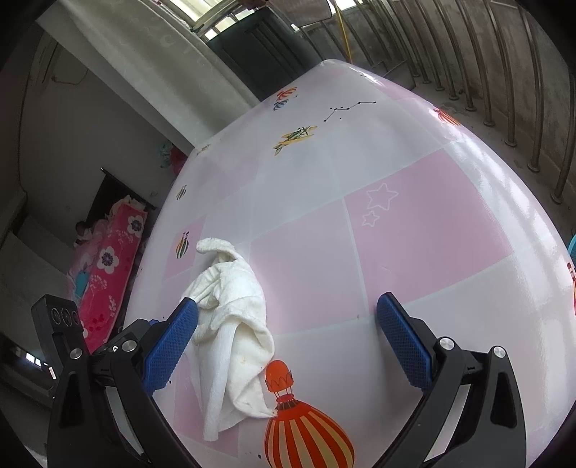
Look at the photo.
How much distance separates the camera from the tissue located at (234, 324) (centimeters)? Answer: It's roughly 13.2 cm from the lens.
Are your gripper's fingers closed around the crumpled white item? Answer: No, they're not gripping it.
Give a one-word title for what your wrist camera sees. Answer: Bedding
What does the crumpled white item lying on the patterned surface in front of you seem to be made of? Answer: Soft paper or cloth
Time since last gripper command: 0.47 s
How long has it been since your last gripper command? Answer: It has been 0.47 s since my last gripper command.
